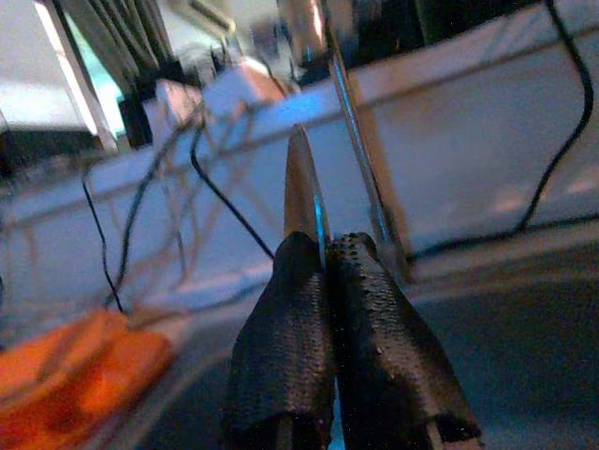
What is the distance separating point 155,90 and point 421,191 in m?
0.388

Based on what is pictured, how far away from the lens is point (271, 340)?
61 millimetres

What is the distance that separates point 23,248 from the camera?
0.599m

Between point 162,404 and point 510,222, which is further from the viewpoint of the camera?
point 510,222

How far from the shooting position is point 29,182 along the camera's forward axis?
50.0 cm

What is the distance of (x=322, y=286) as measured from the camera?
7.1 centimetres

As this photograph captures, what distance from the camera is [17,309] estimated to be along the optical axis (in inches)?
24.68

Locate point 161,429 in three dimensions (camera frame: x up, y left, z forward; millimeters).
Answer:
(-196, 130, 349)

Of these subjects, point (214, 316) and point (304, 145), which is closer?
point (304, 145)

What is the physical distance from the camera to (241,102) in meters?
0.434

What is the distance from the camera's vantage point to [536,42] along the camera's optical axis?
382 mm

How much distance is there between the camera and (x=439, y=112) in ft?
1.407

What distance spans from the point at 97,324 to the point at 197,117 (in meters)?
0.295

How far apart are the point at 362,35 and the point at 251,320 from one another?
52.6cm

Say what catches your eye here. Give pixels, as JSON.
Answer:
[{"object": "thin wooden handle", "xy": [301, 178]}]

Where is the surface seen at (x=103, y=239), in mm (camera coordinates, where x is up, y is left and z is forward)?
(-28, 293, 557)

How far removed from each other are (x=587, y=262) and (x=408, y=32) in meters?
0.345
